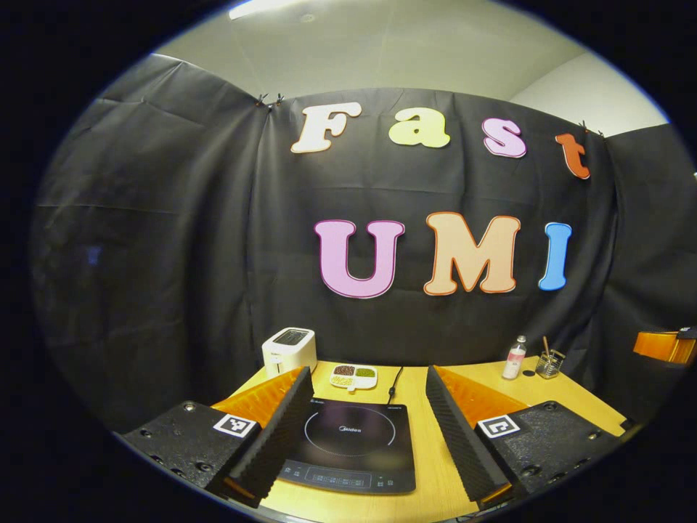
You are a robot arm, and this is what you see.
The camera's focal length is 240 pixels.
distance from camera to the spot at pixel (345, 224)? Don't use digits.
seventy-five centimetres
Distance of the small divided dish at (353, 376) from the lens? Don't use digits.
sixty-four centimetres
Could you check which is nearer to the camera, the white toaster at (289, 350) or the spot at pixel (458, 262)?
the white toaster at (289, 350)
